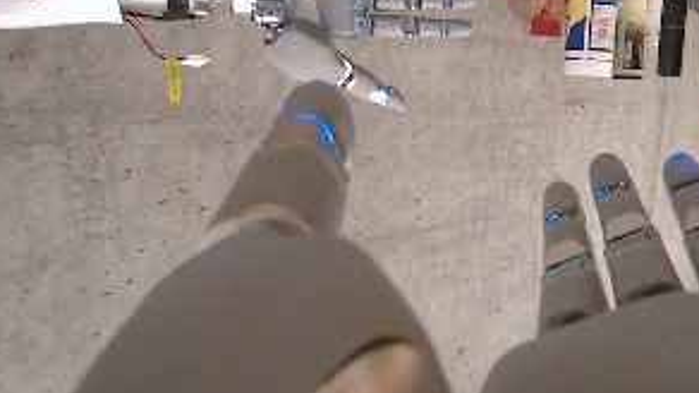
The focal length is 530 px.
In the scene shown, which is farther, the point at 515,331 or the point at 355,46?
the point at 515,331

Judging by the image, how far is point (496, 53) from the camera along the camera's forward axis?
116.1 centimetres

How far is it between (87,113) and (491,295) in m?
0.889

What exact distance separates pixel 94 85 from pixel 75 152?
3.47 inches

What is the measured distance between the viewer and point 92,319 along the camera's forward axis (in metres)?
0.921

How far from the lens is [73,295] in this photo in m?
0.905

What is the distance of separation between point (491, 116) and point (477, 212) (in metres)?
0.210

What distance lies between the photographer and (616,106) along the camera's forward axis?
1.405 meters

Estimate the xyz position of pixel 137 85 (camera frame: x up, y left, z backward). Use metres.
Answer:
(0.151, 0.286, -0.882)

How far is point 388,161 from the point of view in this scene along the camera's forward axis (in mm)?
1091

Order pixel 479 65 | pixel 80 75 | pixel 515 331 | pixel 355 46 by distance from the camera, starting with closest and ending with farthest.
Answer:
pixel 80 75, pixel 355 46, pixel 479 65, pixel 515 331

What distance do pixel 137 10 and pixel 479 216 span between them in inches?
36.70

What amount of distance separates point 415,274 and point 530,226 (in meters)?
0.353

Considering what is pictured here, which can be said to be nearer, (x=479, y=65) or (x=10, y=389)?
(x=10, y=389)

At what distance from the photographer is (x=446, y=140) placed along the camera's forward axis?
114.1 centimetres

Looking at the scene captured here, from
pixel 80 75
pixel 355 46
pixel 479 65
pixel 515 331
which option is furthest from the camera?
pixel 515 331

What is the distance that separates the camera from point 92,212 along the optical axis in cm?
89.1

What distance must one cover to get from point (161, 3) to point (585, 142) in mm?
1214

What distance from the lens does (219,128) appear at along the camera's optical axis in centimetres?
94.3

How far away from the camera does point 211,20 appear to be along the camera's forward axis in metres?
0.904

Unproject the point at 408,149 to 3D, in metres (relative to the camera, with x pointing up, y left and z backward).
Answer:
(0.088, -0.125, -1.103)

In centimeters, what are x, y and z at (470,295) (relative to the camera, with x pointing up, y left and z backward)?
(-22.1, -29.3, -126.6)
